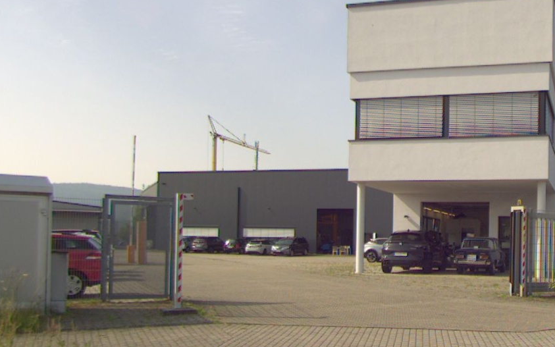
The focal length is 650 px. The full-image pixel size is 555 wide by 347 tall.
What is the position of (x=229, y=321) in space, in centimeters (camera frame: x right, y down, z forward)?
(-74, 227, 1057)

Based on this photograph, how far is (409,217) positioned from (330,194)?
36023mm

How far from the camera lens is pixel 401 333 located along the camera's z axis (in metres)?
9.34

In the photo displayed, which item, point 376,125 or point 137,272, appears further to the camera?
point 376,125

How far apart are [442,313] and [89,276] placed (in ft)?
26.9

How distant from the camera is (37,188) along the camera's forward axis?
37.9ft

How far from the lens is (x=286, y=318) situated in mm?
10960

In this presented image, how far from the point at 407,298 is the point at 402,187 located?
54.4ft

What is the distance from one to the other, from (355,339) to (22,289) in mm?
5732

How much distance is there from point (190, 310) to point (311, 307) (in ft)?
7.53

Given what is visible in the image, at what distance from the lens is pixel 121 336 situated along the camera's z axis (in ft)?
30.3

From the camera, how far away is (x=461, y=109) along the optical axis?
23.4 metres

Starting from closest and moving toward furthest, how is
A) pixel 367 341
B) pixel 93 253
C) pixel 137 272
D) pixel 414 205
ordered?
pixel 367 341, pixel 137 272, pixel 93 253, pixel 414 205

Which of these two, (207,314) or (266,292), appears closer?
(207,314)

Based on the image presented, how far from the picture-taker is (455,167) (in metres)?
23.2

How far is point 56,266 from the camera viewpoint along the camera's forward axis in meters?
12.1

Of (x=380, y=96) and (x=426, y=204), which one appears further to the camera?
(x=426, y=204)

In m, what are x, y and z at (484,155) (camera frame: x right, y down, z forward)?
(7.45, -0.68, 22.69)

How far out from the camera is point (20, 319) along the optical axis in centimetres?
1030

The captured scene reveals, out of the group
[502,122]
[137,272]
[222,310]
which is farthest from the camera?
[502,122]

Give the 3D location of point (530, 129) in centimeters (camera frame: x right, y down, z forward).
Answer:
(900, -160, 2221)

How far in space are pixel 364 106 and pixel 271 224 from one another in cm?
4436

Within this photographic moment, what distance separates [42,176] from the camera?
11.6 m
